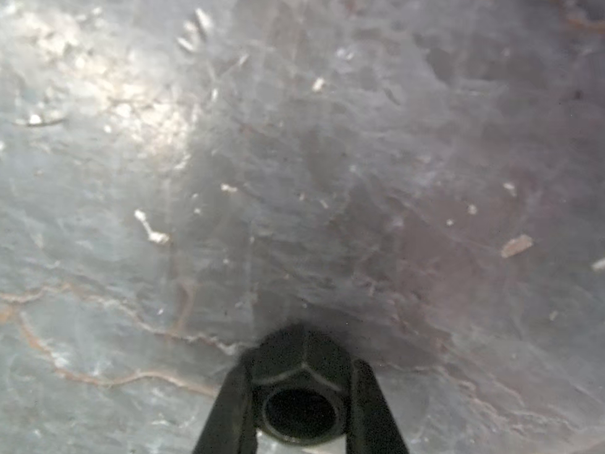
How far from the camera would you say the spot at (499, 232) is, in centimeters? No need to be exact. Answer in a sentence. The distance between the lens and the spot at (499, 232) is 9 cm.
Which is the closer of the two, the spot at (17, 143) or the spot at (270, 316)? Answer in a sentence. Comparing the spot at (17, 143) with the spot at (270, 316), the nearer to the camera is the spot at (17, 143).
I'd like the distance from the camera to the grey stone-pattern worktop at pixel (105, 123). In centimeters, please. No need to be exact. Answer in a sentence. The depth of the grey stone-pattern worktop at pixel (105, 123) is 7 cm.
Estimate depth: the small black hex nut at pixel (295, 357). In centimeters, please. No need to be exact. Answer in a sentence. From the lens, the small black hex nut at pixel (295, 357) is about 9 cm away.
